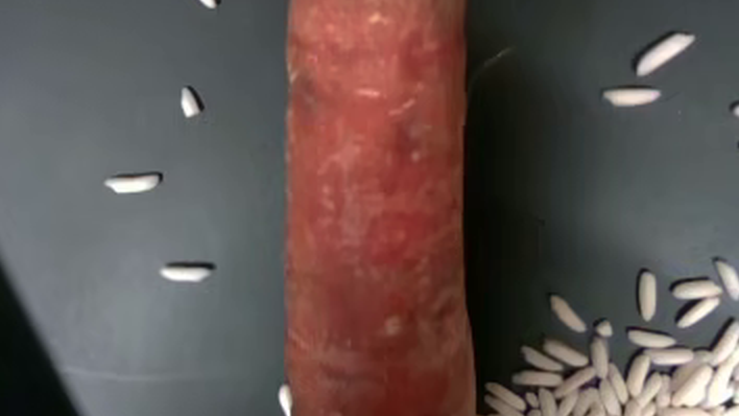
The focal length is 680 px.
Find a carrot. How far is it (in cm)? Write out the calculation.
Position in the image: (376, 310)
Endpoints: (285, 234), (461, 230)
Apparent size = √((461 - 285)² + (234 - 230)²) = 176 px
Actual size ≈ 1.9 cm
Distance from the camera = focal length · actual size / apparent size = 680 · 1.9 / 176 = 7.3 cm
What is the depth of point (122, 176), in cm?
9.1
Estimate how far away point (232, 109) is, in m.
0.087
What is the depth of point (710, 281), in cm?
9.0
